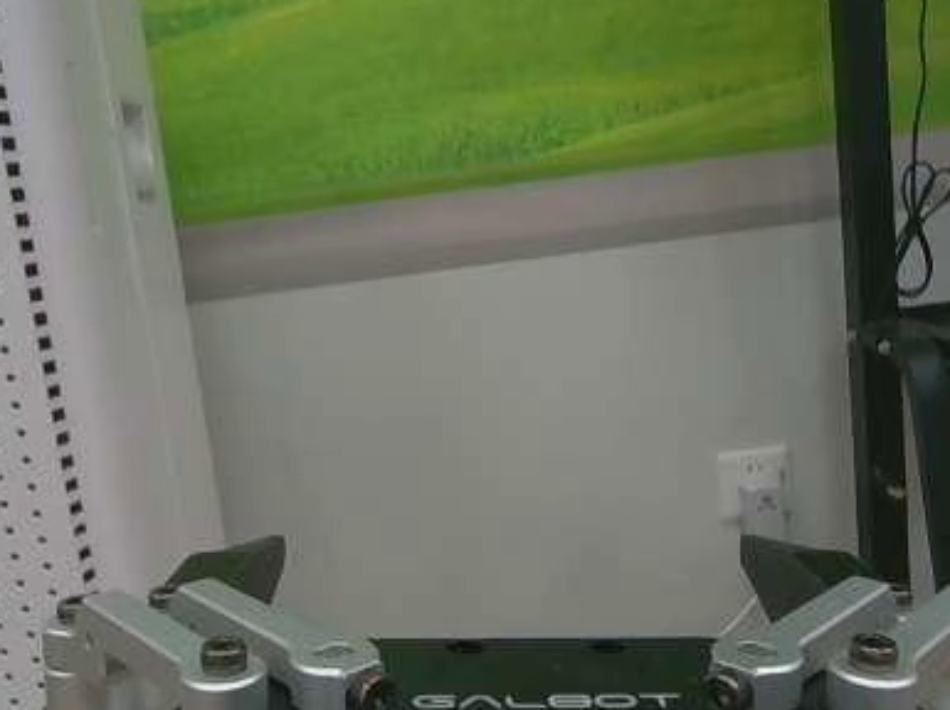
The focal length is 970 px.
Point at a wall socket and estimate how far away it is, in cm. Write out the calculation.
Position in the image: (753, 477)
Endpoints: (721, 490), (788, 490)
Apparent size = 788 - 721 = 67 px
Actual size ~ 7.6 cm
Depth = focal length * actual size / apparent size = 970 * 7.6 / 67 = 110.0 cm
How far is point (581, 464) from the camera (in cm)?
113.5
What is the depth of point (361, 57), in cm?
104.3
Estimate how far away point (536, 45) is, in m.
1.055
